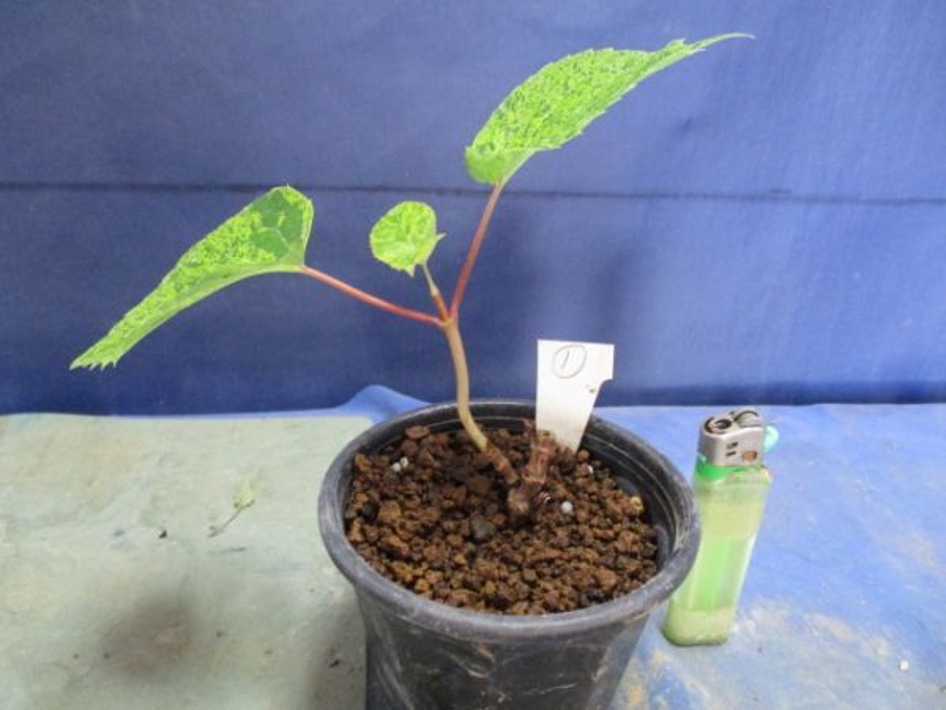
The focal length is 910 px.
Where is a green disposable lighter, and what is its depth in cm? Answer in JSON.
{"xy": [724, 526], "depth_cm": 33.4}
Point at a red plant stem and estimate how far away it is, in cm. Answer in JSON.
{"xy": [371, 298], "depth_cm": 26.7}
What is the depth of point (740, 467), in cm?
32.0
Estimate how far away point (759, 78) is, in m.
0.431
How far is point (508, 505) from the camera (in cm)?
30.0
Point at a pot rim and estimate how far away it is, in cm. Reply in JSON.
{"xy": [499, 620], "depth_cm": 24.6}
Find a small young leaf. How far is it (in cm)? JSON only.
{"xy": [565, 104], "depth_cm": 25.3}
